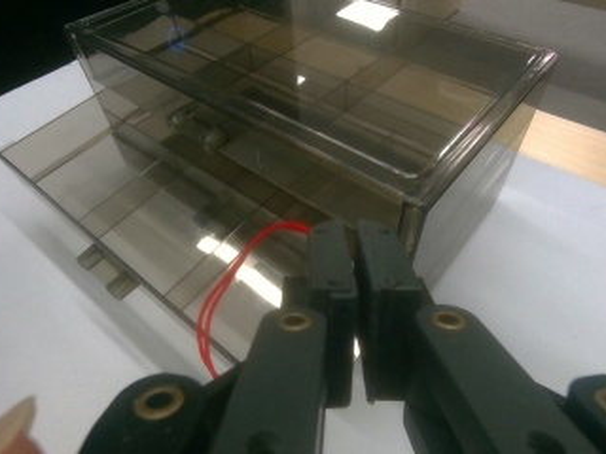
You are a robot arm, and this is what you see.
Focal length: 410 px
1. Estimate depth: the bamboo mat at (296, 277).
Not in the image.
2. Is the spot at pixel (408, 197) more in the foreground than the spot at pixel (199, 375)? (Y/N)
Y.
3. Distance of the spot at pixel (182, 207) from camera < 100 mm? (Y/N)
N.
